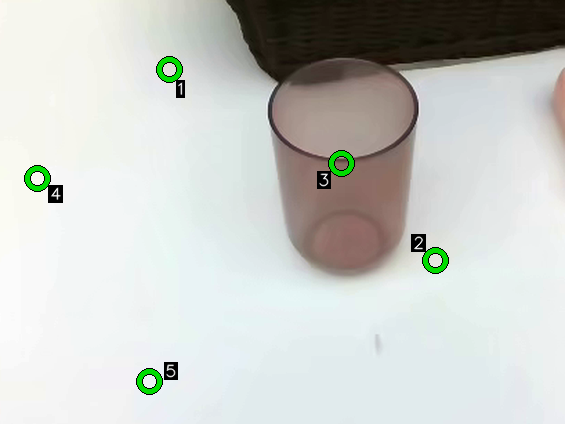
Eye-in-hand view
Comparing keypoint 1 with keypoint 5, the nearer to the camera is keypoint 5.
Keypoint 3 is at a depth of 14.1 inches.
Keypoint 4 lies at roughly 19.3 inches from the camera.
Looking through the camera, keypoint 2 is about 17.2 inches away.
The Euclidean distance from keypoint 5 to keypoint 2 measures 6.2 inches.
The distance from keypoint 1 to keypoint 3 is 8.8 inches.
